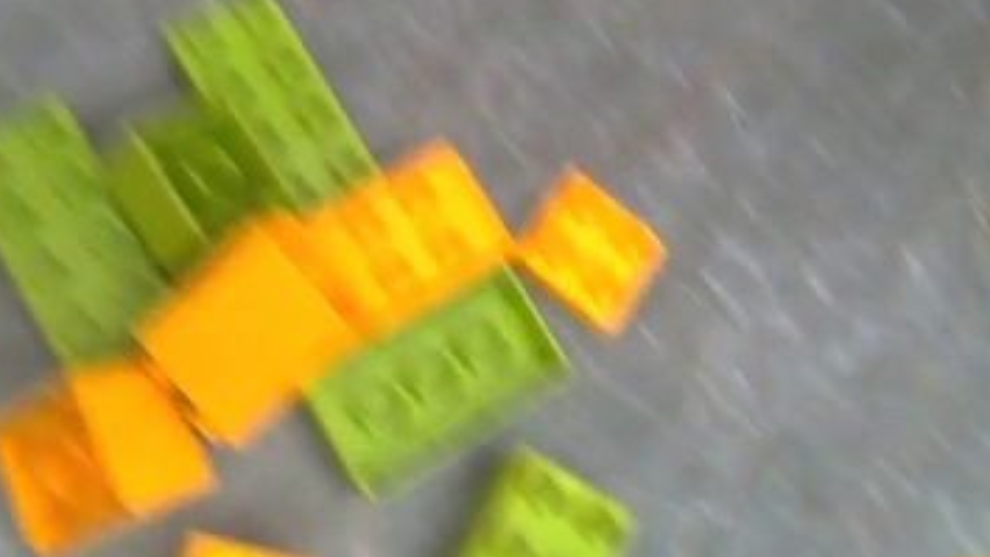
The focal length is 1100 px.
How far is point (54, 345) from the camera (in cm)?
26.6
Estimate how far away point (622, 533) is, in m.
0.266
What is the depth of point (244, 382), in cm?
24.2
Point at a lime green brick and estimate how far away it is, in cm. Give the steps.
Position in the image: (429, 393)
Edge pixels: (333, 445), (545, 325)
Size in pixels = sqrt((545 - 333)**2 + (445 - 325)**2) = 244 px
Real size ~ 6.4 cm
Depth = focal length * real size / size in pixels = 1100 * 6.4 / 244 = 28.9 cm
